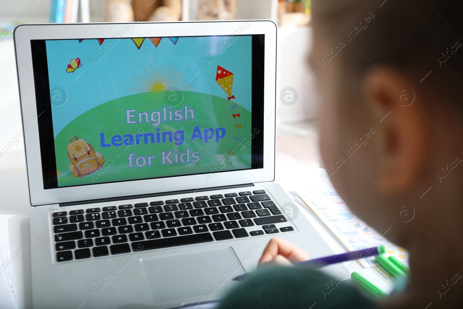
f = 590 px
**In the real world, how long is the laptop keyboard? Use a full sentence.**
In real life, the laptop keyboard is about 268 mm long.

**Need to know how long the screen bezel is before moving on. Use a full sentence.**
The longest visible dimension of the screen bezel is 318 mm.

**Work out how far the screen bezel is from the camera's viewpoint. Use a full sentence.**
The estimated depth of the screen bezel from the camera is 771 mm.

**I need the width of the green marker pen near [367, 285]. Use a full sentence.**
A gripper closing on the green marker pen near [367, 285] needs an opening of about 10 mm.

